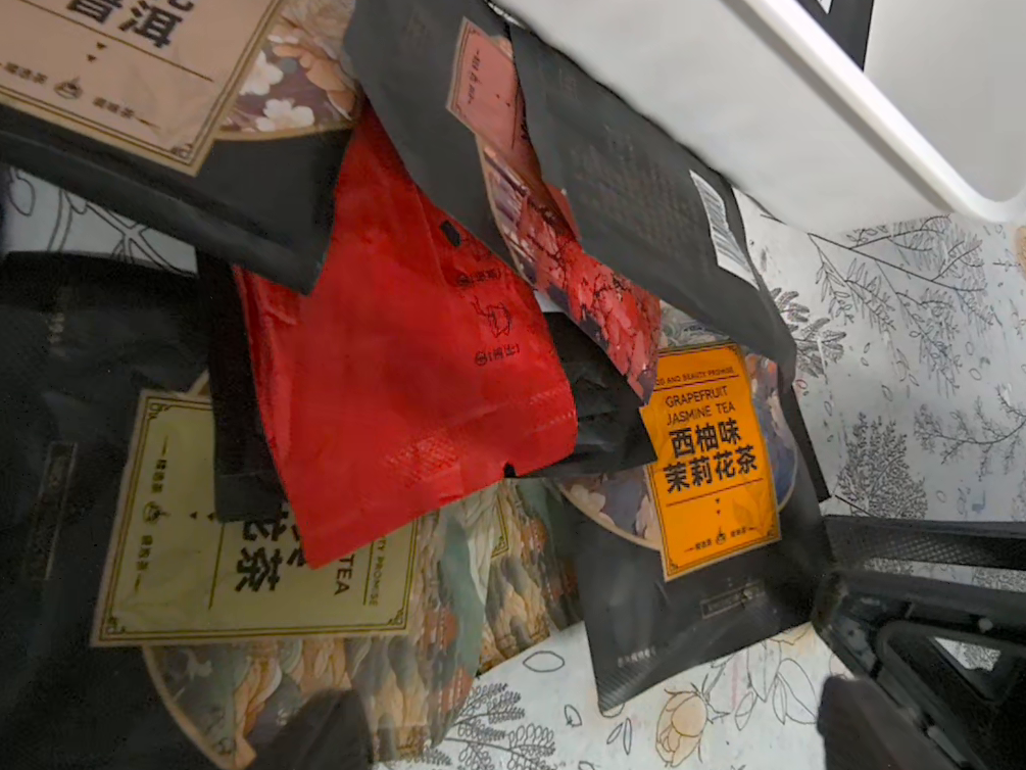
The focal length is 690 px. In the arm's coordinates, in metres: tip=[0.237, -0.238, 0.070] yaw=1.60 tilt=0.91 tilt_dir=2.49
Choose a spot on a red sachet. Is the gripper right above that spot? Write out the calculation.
Red sachet: pixel (417, 398)
Where the gripper would land: (419, 644)
Offset right in the picture ≈ -0.015 m
Offset up in the picture ≈ 0.042 m
Picture right, in the arm's axes = (cos(yaw), sin(yaw)) = (cos(1.60), sin(1.60)) = (-0.029, 1.000)
Picture up, in the arm's axes = (-sin(yaw), cos(yaw)) = (-1.000, -0.029)
Move = offset right × picture right + offset up × picture up = -0.015 × (-0.029, 1.000) + 0.042 × (-1.000, -0.029) = (-0.042, -0.016) m
New position = tip + move = (0.237, -0.238) + (-0.042, -0.016) = (0.195, -0.254) m
Distance to move = √((-0.042)² + (-0.016)²) = 0.045 m
Lined up (within 0.02 m)? 0.045 ≥ 0.02, so no
